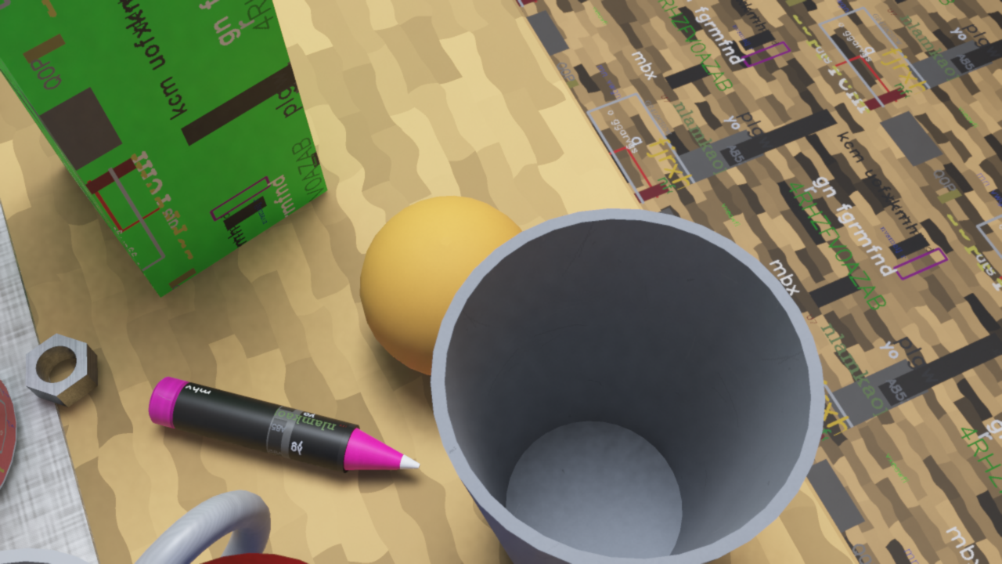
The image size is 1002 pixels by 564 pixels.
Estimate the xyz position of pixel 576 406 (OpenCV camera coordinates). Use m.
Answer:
(0.023, 0.038, 0.319)

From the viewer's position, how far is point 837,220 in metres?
1.250

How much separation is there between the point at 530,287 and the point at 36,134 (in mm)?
232

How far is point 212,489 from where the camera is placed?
0.323 meters

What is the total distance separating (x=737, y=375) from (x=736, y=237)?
1.006m

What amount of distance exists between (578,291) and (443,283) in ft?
0.152

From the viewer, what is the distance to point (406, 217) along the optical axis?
309mm

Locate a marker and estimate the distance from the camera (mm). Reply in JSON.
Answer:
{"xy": [270, 428], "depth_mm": 316}

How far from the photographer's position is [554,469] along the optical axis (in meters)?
0.320

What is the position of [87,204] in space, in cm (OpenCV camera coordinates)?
(-15.0, -2.8, 37.3)

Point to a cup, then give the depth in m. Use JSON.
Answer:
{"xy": [626, 392], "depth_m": 0.309}

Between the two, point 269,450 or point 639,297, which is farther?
point 269,450

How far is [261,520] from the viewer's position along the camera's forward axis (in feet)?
0.888

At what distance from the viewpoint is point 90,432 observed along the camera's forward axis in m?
0.332

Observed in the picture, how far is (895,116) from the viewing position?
132.2 cm

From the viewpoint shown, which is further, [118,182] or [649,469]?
[649,469]

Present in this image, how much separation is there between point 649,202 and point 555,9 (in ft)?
1.088

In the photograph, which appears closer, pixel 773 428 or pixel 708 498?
pixel 773 428

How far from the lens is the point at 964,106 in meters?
1.328
